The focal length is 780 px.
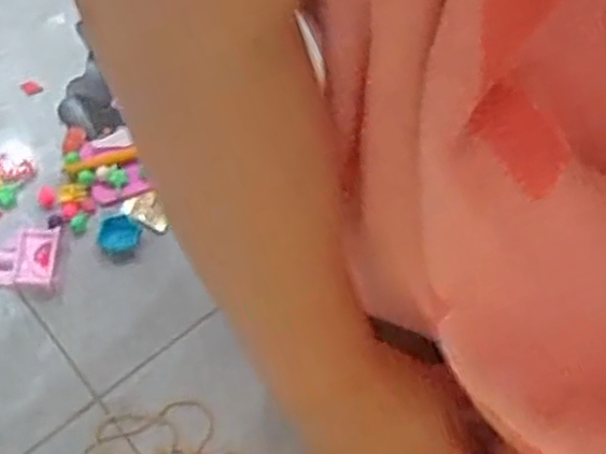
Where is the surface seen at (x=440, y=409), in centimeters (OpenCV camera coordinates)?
(6.9, 9.3, 39.9)

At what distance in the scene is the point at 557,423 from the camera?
252mm

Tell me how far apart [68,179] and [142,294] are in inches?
3.78

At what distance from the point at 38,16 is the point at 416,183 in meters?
0.437

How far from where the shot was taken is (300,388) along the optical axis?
36.6 centimetres

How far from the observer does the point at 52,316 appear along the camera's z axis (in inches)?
19.52

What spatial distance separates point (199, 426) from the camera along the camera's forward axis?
0.480 m

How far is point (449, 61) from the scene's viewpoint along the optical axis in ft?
0.741

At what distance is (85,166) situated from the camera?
0.532m

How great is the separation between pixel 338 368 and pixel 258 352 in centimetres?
4.3

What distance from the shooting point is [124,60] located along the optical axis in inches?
9.37

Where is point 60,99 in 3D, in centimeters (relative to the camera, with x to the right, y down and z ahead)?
(-17.7, -9.3, 55.9)

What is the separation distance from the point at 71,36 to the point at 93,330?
0.233m

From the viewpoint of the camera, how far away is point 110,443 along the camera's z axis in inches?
18.55

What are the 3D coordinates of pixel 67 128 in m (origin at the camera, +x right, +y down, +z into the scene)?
(-0.170, -0.071, 0.550)

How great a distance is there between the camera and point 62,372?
48.6cm

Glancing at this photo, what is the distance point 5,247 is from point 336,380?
261mm

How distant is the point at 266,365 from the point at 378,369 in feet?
0.199
